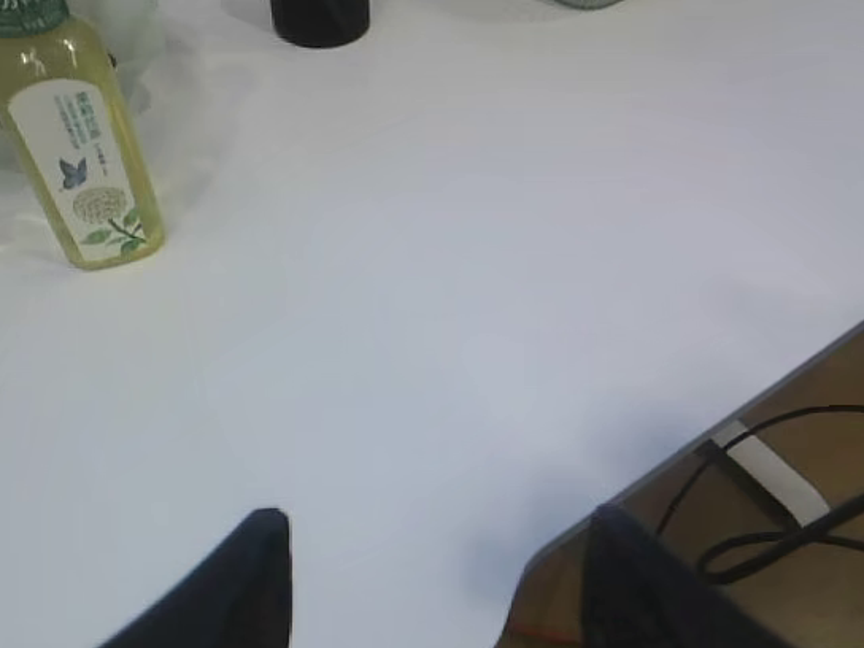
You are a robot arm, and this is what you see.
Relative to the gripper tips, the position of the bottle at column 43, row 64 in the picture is higher.
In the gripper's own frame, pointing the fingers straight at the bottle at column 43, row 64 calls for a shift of 19 centimetres to the left and 7 centimetres up.
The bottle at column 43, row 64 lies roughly 36 centimetres from the fingertips.
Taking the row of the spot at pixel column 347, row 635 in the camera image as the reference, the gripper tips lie above it.
